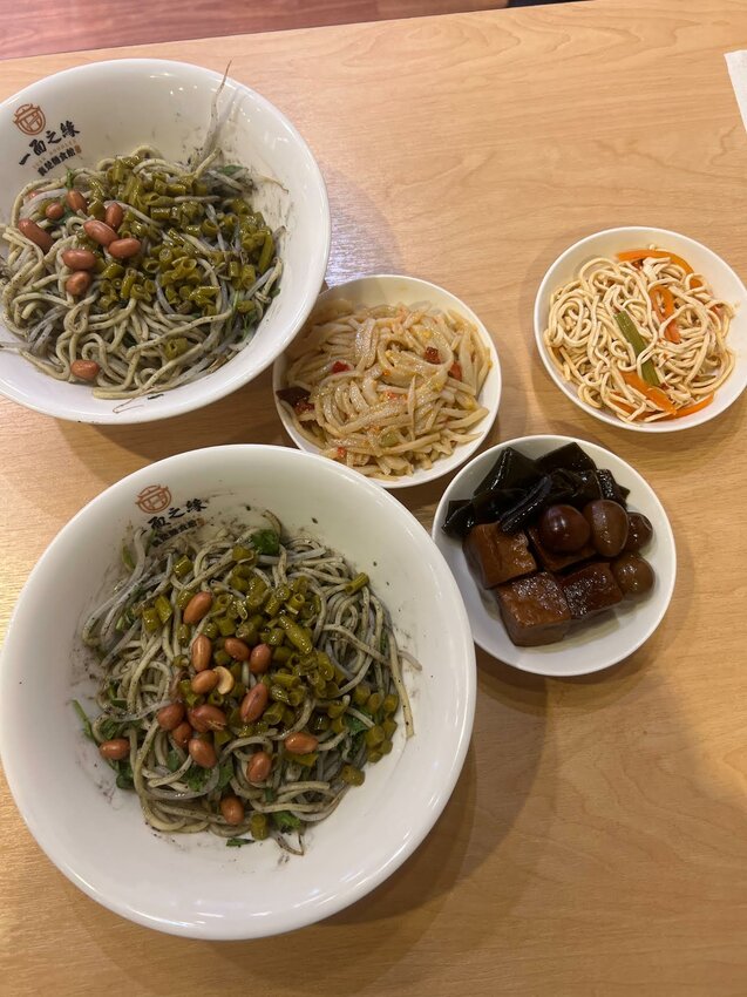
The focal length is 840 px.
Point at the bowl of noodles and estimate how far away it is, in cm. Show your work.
Location: (391, 379)
Opposite edges: (273, 370), (498, 391)
Apparent size = √((498 − 273)² + (391 − 370)²) = 226 px
Real size ≈ 11.9 cm
Depth = focal length × real size / apparent size = 840 × 11.9 / 226 = 44.2 cm
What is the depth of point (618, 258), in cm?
48.7
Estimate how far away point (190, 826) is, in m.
0.34
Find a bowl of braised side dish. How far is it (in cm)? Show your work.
Location: (557, 554)
Opposite edges: (480, 455), (632, 650)
Apparent size = √((632 − 480)² + (650 − 455)²) = 247 px
Real size ≈ 11.8 cm
Depth = focal length × real size / apparent size = 840 × 11.8 / 247 = 40.1 cm
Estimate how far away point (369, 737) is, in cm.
34.9
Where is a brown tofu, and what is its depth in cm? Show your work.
Location: (534, 610)
Opposite edges: (513, 581), (556, 639)
Apparent size = √((556 − 513)² + (639 − 581)²) = 72 px
Real size ≈ 3.3 cm
Depth = focal length × real size / apparent size = 840 × 3.3 / 72 = 38.5 cm
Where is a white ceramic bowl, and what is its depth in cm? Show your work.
Location: (592, 633)
Opposite edges: (468, 465), (632, 652)
Apparent size = √((632 − 468)² + (652 − 465)²) = 249 px
Real size ≈ 12.0 cm
Depth = focal length × real size / apparent size = 840 × 12.0 / 249 = 40.5 cm
